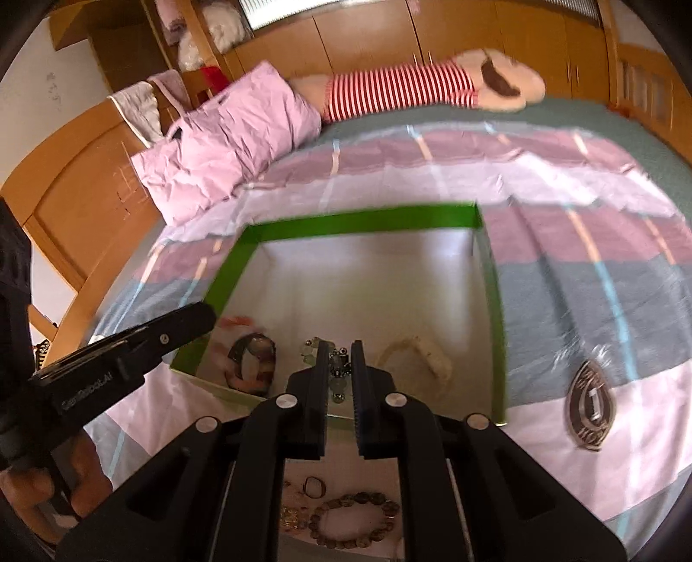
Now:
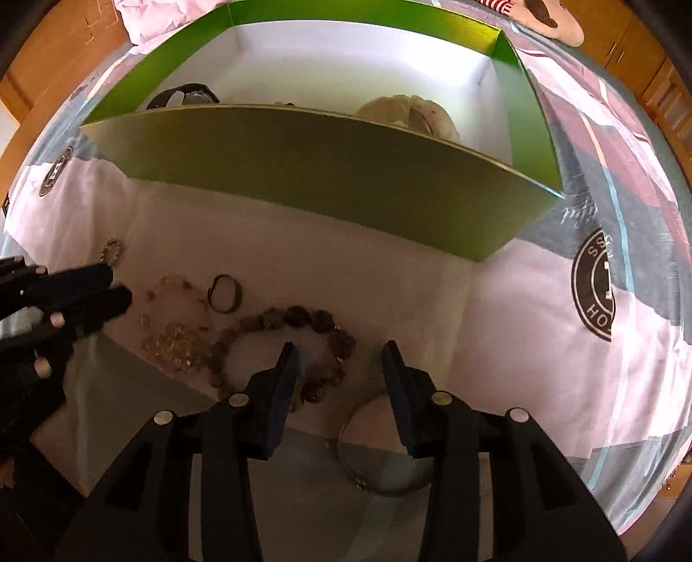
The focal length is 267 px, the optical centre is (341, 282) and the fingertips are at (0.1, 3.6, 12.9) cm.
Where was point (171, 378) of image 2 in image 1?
[283, 535]
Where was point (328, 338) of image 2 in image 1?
[383, 507]
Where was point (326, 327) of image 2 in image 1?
[381, 502]
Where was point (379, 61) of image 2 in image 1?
[383, 262]
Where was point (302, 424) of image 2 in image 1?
[372, 553]
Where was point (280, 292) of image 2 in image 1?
[350, 484]
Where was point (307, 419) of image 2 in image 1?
[374, 550]
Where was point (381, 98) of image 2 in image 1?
[393, 343]
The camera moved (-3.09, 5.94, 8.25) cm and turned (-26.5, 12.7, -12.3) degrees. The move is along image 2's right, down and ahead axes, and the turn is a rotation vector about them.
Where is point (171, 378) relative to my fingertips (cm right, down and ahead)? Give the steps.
In image 1: (283, 535)
Lens distortion: too large to triangulate
Depth by eye ≈ 11.8 cm
Right of the camera ≈ -9.3 cm
Down from the camera ≈ 5.3 cm
Offset = (right, down, depth) − fingertips = (-9.3, 5.3, 11.8) − (0.1, 3.6, 12.9) = (-9.4, 1.7, -1.1) cm
Between the fingers? no
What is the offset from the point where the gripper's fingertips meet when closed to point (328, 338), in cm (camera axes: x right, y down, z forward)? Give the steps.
In image 1: (383, 507)
Lens distortion: significant, but it mostly cancels in the depth
Without the rotation = (383, 507) rotated by (26.5, -12.7, 12.3) degrees = (293, 345)
Disparity in x = 293 − 328 = -35 px
Pixels from centre = 293 − 341 = -48 px
Depth = (focal length × move right − pixels from centre × move ahead) ÷ disparity = (267 × (-3.09) − (-48) × 8.25) ÷ (-35) = (-825.03 − (-396)) ÷ (-35) = -429.03 ÷ (-35) = 12.3 cm
Right of the camera = (x − centre x) × depth ÷ focal length = (328 − 341) × 12.3 ÷ 267 = -0.6 cm
Down from the camera = (y − centre y) × depth ÷ focal length = (338 − 282) × 12.3 ÷ 267 = 2.6 cm
Offset = (right, down, depth) − fingertips = (-0.6, 2.6, 12.3) − (0.1, 3.6, 12.9) = (-0.7, -1.0, -0.6) cm
Between the fingers? maybe
